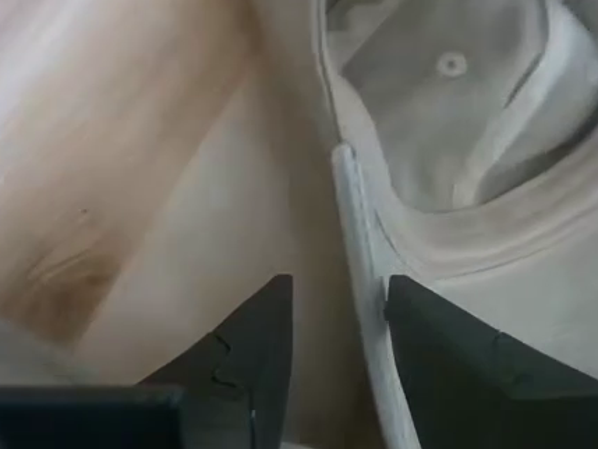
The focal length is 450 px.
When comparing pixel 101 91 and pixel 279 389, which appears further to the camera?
pixel 101 91

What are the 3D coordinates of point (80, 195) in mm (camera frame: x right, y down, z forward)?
(-52, -7, 106)

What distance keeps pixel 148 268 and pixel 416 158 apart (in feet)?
0.310

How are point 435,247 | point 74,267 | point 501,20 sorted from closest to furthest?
point 74,267 → point 501,20 → point 435,247

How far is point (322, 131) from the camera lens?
0.131 m

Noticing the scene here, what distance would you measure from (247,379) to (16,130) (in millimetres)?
79

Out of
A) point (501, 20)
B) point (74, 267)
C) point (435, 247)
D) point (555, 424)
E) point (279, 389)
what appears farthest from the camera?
point (435, 247)

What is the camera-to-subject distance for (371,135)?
14.5cm

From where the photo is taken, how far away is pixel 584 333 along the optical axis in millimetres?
175

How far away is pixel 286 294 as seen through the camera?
0.307 ft

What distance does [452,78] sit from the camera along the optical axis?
0.144 m

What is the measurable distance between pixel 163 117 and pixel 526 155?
0.437 feet

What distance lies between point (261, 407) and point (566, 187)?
158mm

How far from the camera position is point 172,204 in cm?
11.8

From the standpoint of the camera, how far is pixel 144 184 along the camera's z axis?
0.375 ft

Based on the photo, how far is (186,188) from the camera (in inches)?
4.73

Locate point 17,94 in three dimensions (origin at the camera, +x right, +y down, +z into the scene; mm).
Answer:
(-62, -29, 99)

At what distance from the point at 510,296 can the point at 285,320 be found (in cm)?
12.0

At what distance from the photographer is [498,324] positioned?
0.557 feet

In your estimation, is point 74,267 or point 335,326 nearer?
point 74,267

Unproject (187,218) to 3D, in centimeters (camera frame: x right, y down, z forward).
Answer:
(-3.0, -0.2, 12.0)

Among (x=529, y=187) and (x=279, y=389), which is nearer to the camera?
(x=279, y=389)

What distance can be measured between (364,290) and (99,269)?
65 mm
